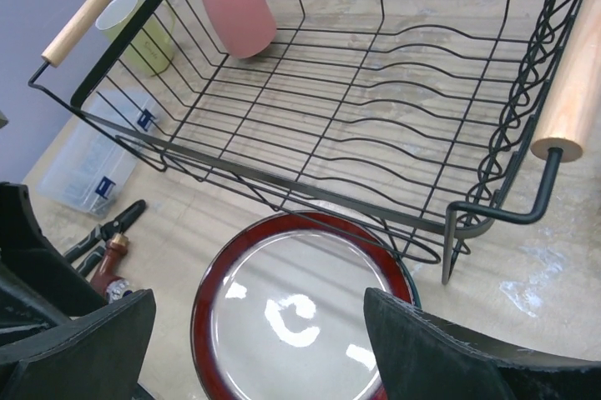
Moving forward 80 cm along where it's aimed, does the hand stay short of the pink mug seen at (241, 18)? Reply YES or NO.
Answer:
NO
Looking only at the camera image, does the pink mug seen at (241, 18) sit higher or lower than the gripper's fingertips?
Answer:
higher
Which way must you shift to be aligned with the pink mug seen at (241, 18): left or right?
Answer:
left
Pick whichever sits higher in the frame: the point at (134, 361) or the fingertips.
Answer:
the fingertips
